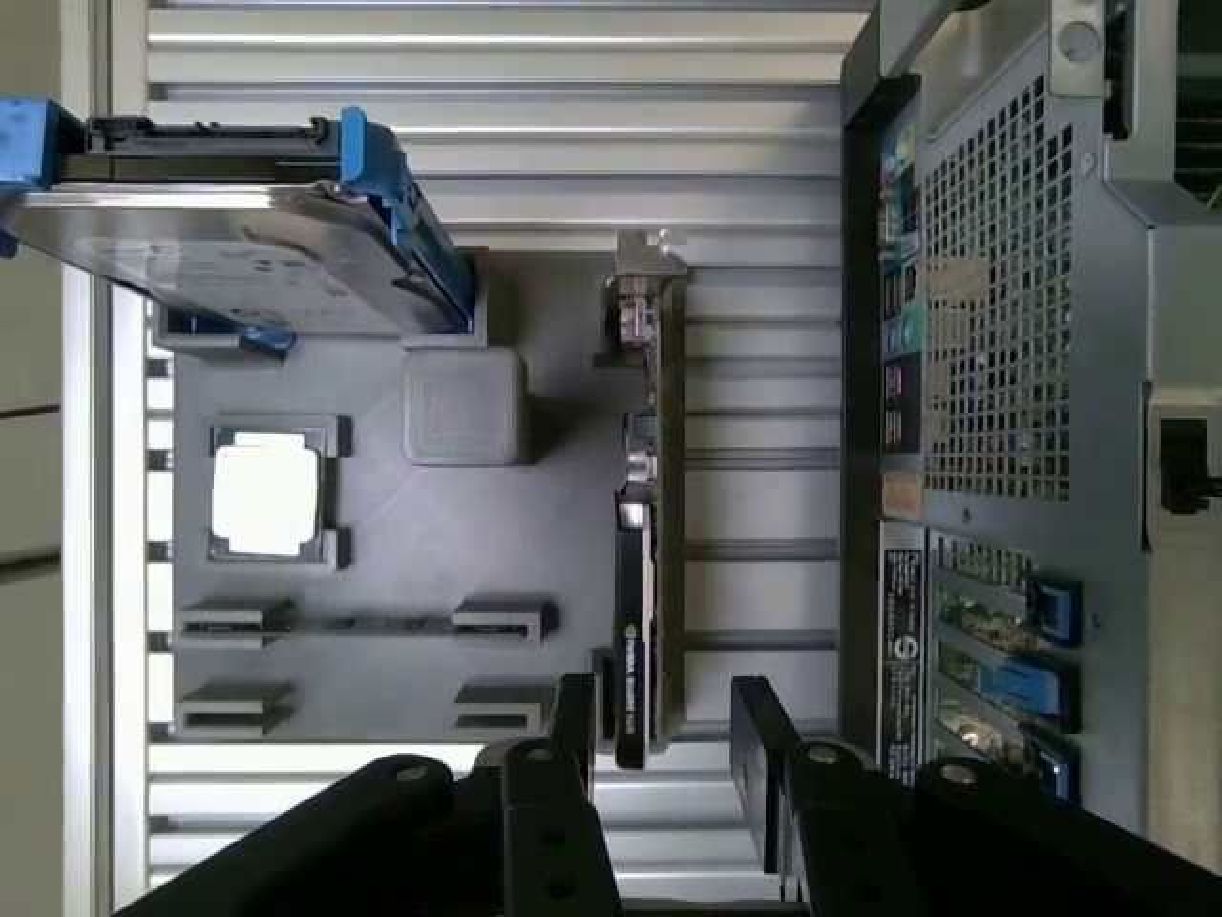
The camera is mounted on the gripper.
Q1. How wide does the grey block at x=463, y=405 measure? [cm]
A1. 2.9cm

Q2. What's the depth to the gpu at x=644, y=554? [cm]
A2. 24.5cm

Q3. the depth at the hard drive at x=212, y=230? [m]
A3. 0.186m

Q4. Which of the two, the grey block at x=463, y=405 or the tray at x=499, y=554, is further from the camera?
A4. The tray

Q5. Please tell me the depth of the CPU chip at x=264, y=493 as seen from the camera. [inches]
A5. 11.9in

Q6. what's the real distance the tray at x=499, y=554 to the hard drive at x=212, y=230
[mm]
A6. 172mm

